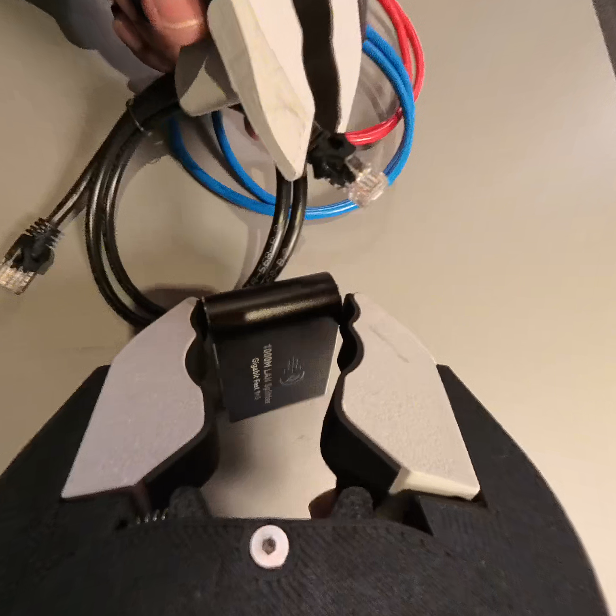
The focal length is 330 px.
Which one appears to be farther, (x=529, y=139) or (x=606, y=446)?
(x=529, y=139)

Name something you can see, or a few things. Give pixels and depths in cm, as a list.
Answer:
- switch (270, 353): 12.8 cm
- plug (365, 187): 11.7 cm

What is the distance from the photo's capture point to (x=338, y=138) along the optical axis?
12.2 centimetres

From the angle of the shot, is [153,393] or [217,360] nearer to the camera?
[153,393]

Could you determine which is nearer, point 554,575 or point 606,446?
point 554,575

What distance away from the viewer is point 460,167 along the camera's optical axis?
251mm

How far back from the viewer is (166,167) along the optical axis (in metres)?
0.19

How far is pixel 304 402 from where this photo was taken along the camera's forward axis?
0.587 feet

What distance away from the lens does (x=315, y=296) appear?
0.12m

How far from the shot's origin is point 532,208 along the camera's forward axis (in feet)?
0.85

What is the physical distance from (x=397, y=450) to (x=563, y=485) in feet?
0.68

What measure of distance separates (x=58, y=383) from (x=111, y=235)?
0.258ft

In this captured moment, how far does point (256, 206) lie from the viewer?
19.0 centimetres

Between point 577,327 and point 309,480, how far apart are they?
210 millimetres

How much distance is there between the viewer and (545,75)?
300mm

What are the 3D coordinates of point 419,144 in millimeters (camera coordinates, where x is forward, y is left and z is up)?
(247, -77, 116)

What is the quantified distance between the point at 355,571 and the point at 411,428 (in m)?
0.03

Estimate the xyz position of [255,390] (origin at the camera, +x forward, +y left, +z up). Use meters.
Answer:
(0.142, 0.025, -0.037)
